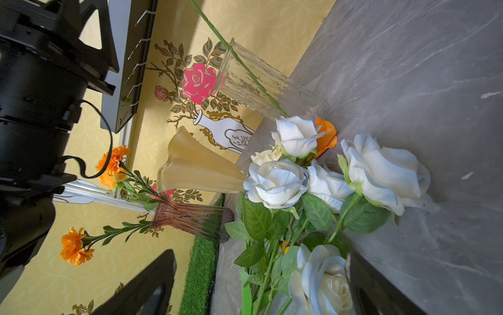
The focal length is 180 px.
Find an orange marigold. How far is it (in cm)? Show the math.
Position in the image: (76, 255)
Endpoints: (68, 233), (82, 263)
Span in pixels = sqrt((82 - 68)^2 + (263 - 233)^2) = 33 px
Actual span ≈ 7.0 cm
Depth = focal length * actual span / span in pixels = 180 * 7.0 / 33 = 38.2 cm
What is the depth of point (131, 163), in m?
0.739
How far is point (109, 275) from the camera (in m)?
0.666
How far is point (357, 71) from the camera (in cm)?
29.8
